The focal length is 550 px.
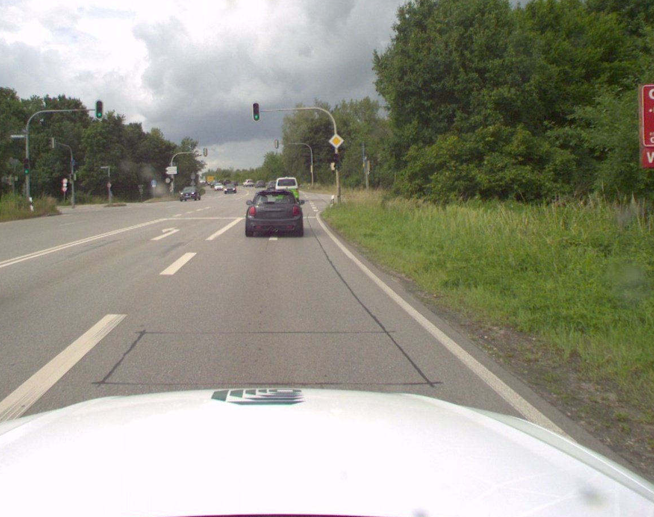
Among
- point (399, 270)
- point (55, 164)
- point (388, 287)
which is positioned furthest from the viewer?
point (55, 164)

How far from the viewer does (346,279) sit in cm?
908

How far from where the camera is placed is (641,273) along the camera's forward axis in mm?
7310

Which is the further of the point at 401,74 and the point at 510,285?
the point at 401,74

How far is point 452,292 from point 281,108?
2287 centimetres

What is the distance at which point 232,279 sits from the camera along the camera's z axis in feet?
29.4

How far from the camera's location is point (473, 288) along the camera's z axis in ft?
25.6

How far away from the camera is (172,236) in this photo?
1645cm

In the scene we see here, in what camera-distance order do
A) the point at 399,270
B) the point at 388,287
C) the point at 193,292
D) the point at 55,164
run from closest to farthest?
the point at 193,292 < the point at 388,287 < the point at 399,270 < the point at 55,164

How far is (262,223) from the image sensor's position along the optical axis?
50.7 ft

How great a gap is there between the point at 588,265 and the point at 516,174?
15829mm

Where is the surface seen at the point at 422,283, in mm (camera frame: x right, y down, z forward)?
(1323, 327, 8540)

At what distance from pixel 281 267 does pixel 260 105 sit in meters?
20.2

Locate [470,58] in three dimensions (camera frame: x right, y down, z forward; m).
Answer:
(6.03, -8.52, 23.88)

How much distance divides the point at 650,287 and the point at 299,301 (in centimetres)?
392

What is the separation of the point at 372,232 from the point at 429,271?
22.4 ft

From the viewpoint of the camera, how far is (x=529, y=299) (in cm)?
681

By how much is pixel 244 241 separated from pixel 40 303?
27.5 ft

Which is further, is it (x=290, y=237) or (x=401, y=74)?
(x=401, y=74)

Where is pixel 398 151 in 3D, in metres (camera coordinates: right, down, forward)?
(3.49, -5.44, 28.56)

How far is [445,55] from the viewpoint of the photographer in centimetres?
2357

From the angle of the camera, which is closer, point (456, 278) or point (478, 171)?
point (456, 278)

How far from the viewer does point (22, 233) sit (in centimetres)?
1757
